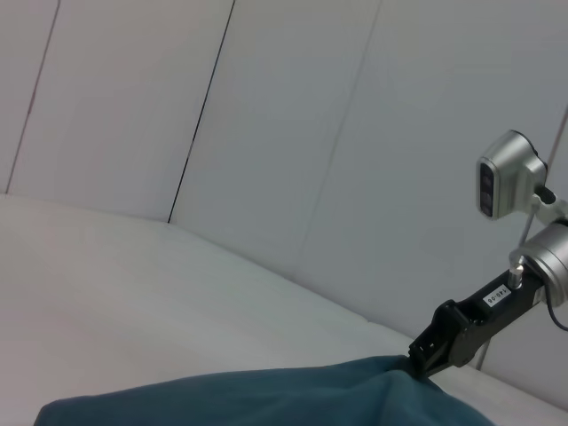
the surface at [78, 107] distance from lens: 103.6 centimetres
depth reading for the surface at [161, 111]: 117.6 centimetres
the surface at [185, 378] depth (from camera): 42.7 centimetres
